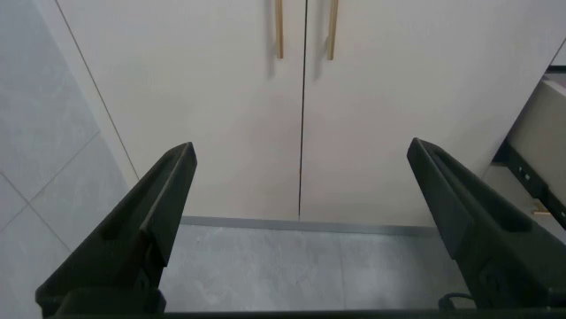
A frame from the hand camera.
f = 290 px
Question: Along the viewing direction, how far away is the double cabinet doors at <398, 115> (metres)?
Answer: 0.568 metres from the camera.

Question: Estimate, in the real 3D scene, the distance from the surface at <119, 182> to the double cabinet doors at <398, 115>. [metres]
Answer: Best guess: 0.652 metres.

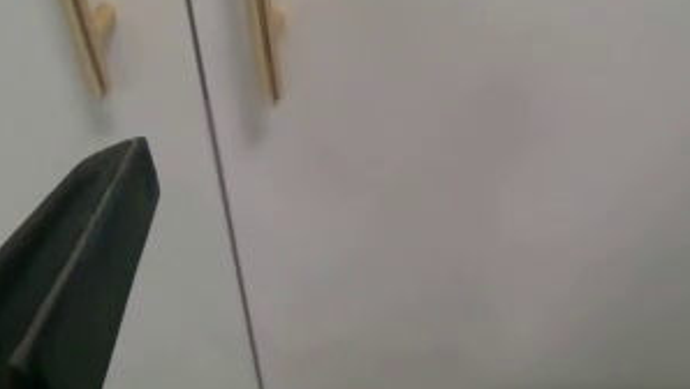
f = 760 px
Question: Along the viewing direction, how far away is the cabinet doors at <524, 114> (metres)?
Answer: 0.355 metres from the camera.

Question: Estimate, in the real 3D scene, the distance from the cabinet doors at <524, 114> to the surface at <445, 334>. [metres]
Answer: Best guess: 0.177 metres.

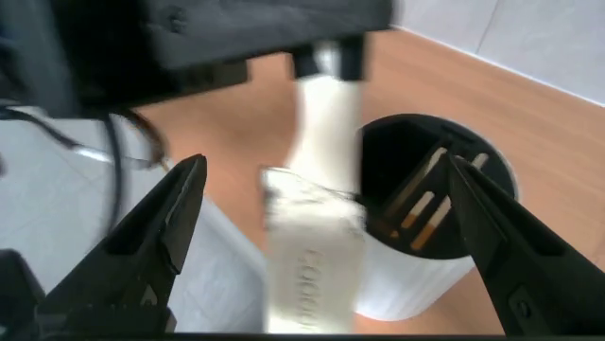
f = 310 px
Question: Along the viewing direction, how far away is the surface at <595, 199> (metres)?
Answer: 0.464 metres from the camera.

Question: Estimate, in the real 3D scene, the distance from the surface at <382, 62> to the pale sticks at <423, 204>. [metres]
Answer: Best guess: 0.546 metres.

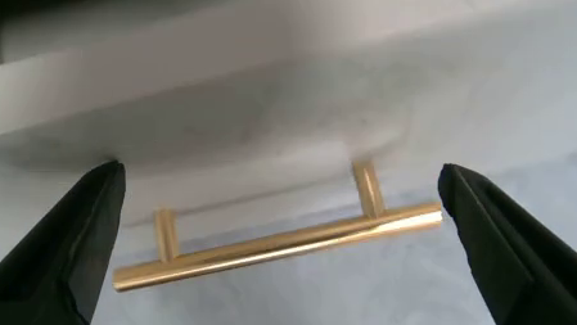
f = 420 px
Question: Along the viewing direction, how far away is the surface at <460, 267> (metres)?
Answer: 0.639 metres from the camera.

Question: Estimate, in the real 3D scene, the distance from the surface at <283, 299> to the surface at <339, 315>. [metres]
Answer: Best guess: 0.088 metres.

